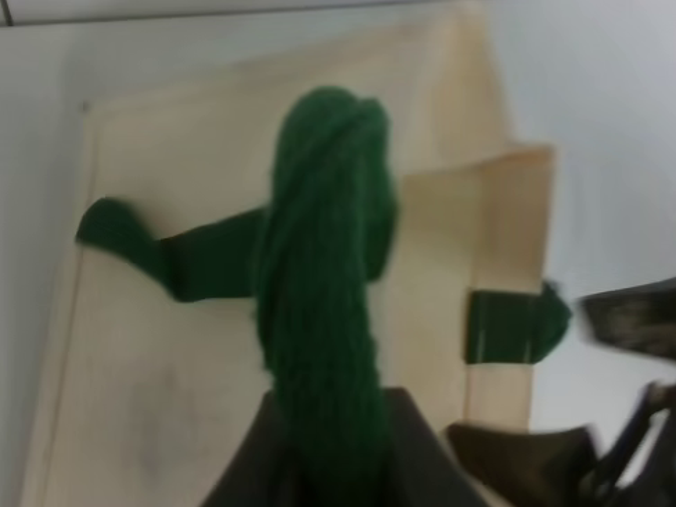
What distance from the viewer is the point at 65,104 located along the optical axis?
0.45 meters

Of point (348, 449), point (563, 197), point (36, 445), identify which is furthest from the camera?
point (563, 197)

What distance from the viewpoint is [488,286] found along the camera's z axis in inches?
17.98

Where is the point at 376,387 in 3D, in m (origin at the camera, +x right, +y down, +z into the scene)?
(0.005, 0.016, 0.100)

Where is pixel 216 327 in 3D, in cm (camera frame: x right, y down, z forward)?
(-6.4, 3.9, 44.4)

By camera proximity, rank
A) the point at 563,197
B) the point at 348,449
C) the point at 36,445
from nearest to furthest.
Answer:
the point at 348,449
the point at 36,445
the point at 563,197

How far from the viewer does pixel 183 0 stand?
463 mm

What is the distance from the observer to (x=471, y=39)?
49.6 cm

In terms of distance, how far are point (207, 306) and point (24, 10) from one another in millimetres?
186

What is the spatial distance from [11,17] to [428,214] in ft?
0.82

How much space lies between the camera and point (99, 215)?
429 millimetres

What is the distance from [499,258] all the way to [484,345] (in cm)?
4.9

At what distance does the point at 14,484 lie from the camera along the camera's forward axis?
41.6 centimetres

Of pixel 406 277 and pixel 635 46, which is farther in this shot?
pixel 635 46

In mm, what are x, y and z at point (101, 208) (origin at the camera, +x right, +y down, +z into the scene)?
(-122, -23, 431)

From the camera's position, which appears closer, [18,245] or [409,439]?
[409,439]

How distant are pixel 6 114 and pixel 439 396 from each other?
0.27m

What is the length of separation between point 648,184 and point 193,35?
0.937 ft

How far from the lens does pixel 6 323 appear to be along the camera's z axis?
1.402 ft

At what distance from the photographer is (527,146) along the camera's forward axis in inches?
19.30

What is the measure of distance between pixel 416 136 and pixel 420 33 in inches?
2.52

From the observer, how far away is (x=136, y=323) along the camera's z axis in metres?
0.44

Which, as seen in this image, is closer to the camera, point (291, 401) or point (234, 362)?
point (291, 401)
